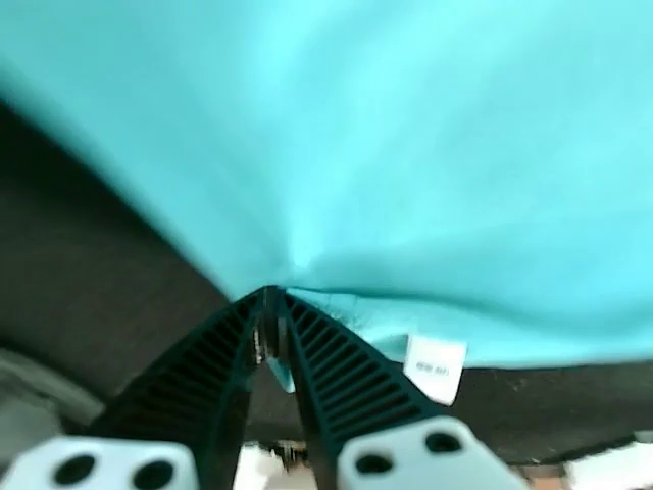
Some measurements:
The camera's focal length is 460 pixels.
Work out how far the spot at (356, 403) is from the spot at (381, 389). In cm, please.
About 0.6 centimetres

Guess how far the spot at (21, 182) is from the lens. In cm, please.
About 12.2 centimetres

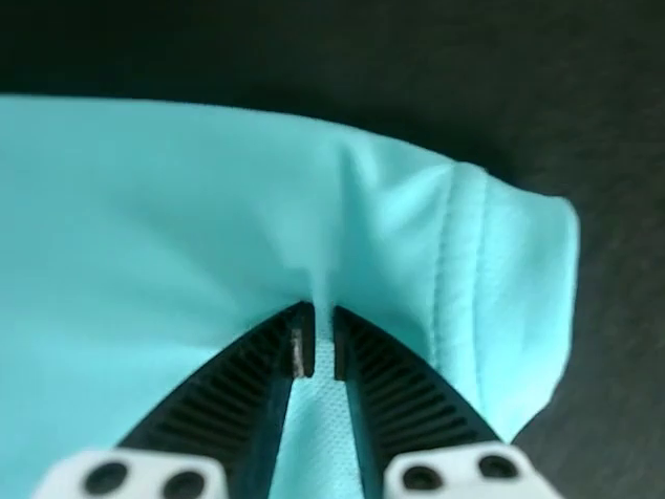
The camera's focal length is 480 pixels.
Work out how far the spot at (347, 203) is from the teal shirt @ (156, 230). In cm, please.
About 5.2 centimetres

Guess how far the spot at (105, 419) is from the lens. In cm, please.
About 13.0 centimetres

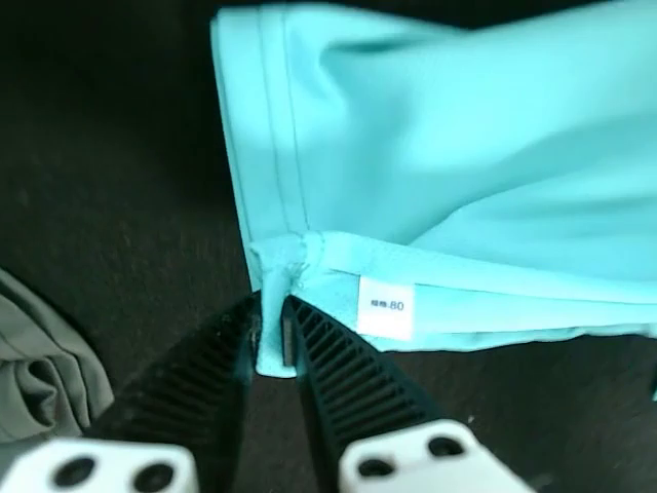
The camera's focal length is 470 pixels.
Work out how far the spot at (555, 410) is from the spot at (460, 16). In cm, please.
About 15.5 centimetres

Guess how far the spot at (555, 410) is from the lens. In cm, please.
About 19.1 centimetres

